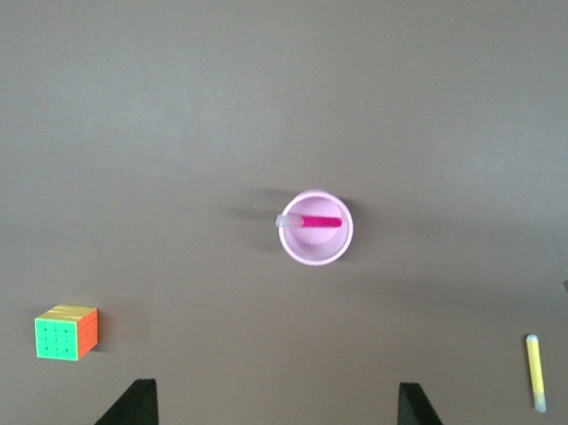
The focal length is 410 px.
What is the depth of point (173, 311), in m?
0.627
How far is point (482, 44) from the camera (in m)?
0.544
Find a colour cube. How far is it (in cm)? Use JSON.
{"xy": [66, 331], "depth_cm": 57.1}
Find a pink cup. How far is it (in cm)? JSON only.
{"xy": [311, 246], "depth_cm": 58.9}
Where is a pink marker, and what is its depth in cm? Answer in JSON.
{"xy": [294, 220], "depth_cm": 49.6}
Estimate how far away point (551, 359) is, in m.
0.640
